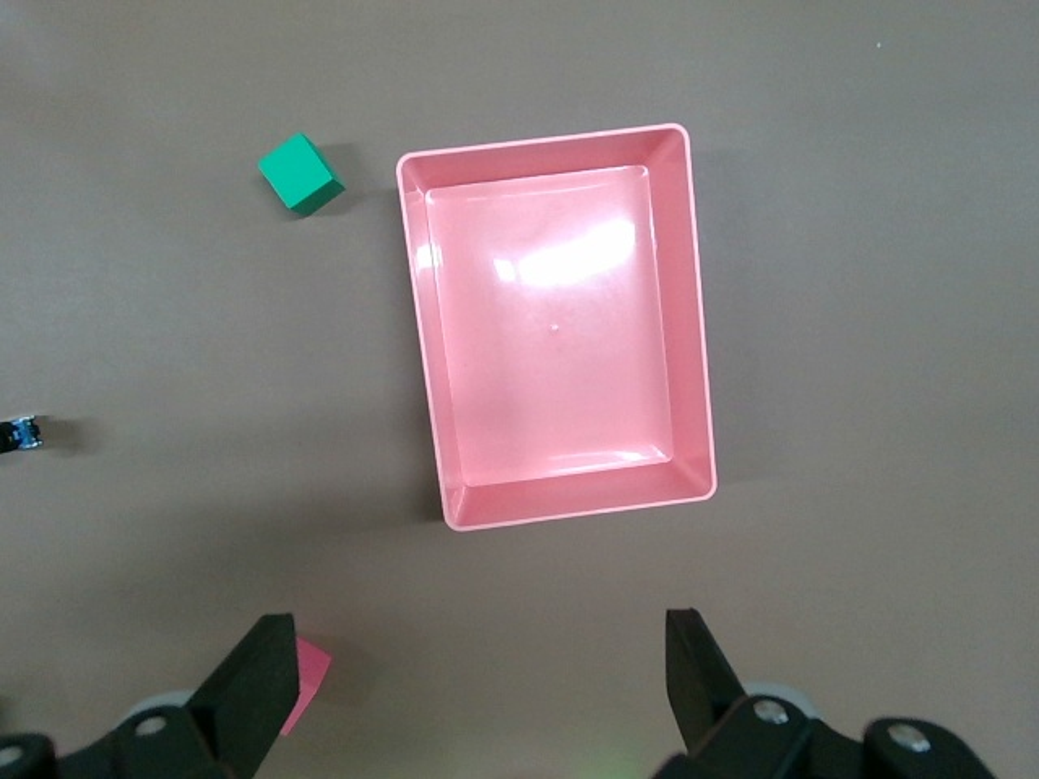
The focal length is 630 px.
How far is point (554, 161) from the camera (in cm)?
56.7
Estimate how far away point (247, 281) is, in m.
0.609
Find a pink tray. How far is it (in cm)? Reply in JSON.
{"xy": [698, 323], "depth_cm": 53.6}
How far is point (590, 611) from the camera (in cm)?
66.8
